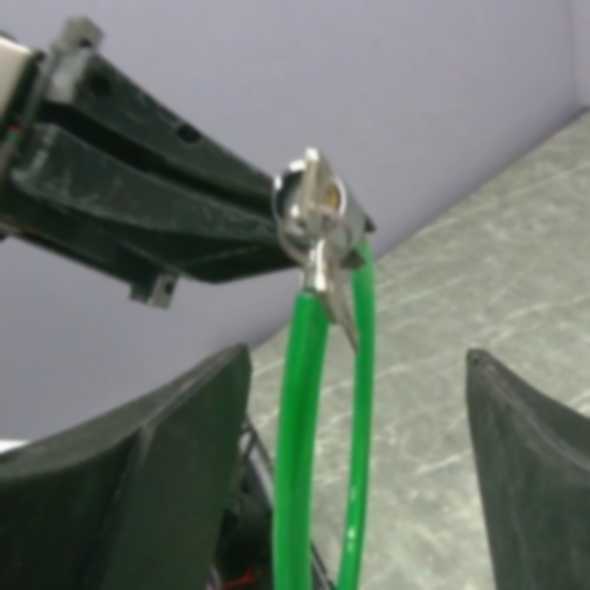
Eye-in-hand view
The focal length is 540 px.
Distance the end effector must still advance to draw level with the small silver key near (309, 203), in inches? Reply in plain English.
Approx. 1.1 inches.
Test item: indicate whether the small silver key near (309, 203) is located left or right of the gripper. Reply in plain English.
That's left.
